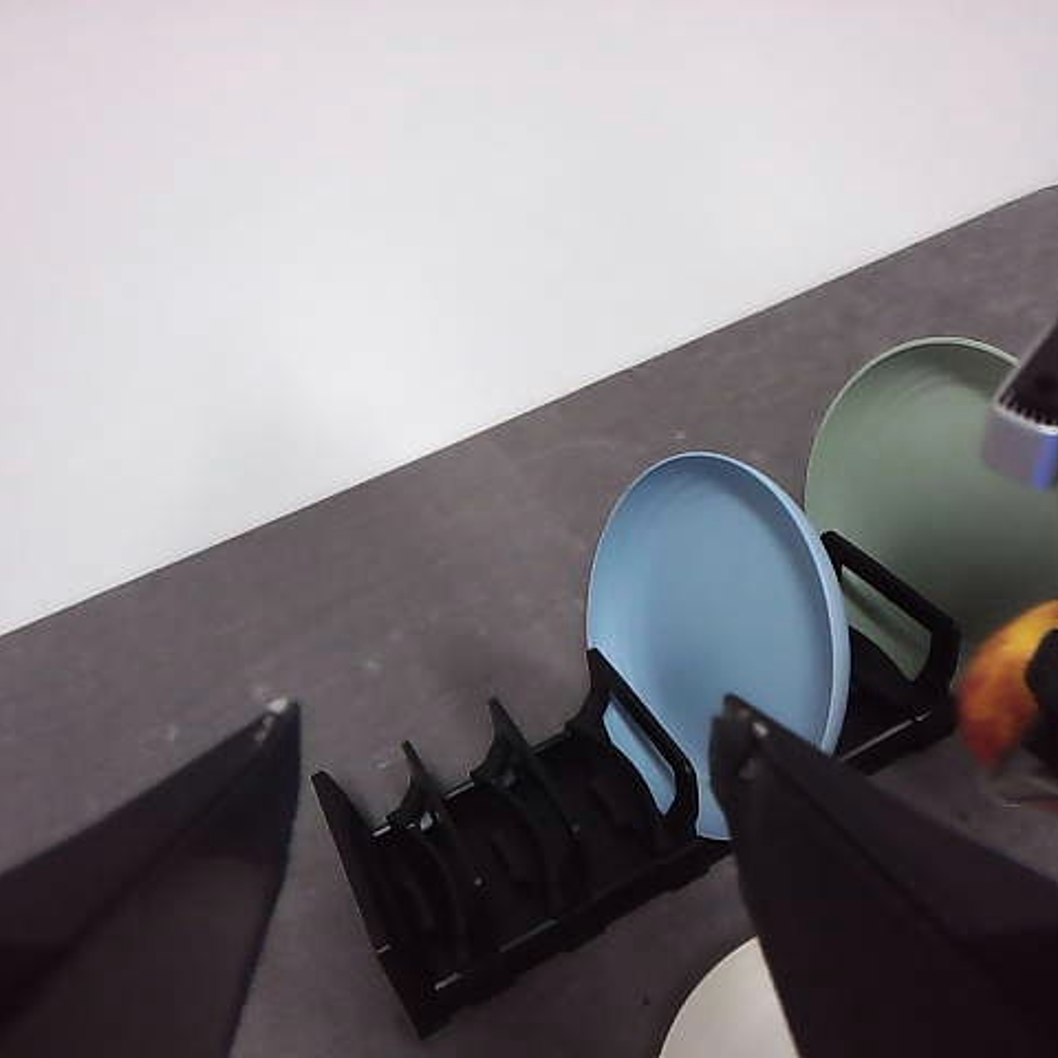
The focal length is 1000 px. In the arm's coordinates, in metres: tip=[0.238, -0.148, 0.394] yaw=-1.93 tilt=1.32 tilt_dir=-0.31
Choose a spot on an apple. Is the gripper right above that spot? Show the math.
Apple: at (997, 688)
Where the gripper would land: below the picture
Error right in the picture ~ 0.129 m
Error up in the picture ~ 0.141 m
Picture right, in the arm's axes = (cos(yaw), sin(yaw)) = (cos(-1.93), sin(-1.93)) = (-0.352, -0.936)
Picture up, in the arm's axes = (-sin(yaw), cos(yaw)) = (0.936, -0.352)
Move = error right * picture right + error up * picture up = 0.129 * (-0.352, -0.936) + 0.141 * (0.936, -0.352) = (0.087, -0.170) m
Target = tip + move = (0.238, -0.148) + (0.087, -0.170) = (0.325, -0.318) m
Distance to move = sqrt(0.087**2 + (-0.170)**2) = 0.191 m
Lined up (within 0.02 m)? 0.191 >= 0.02, so no
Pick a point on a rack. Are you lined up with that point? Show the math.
Rack: at (536, 847)
Where the gripper would land: below the picture
Error right in the picture ~ -0.053 m
Error up in the picture ~ 0.258 m
Picture right, in the arm's axes = (cos(yaw), sin(yaw)) = (cos(-1.93), sin(-1.93)) = (-0.352, -0.936)
Picture up, in the arm's axes = (-sin(yaw), cos(yaw)) = (0.936, -0.352)
Move = error right * picture right + error up * picture up = -0.053 * (-0.352, -0.936) + 0.258 * (0.936, -0.352) = (0.260, -0.041) m
Target = tip + move = (0.238, -0.148) + (0.260, -0.041) = (0.498, -0.189) m
Distance to move = sqrt(0.260**2 + (-0.041)**2) = 0.263 m
Lined up (within 0.02 m)? 0.263 >= 0.02, so no
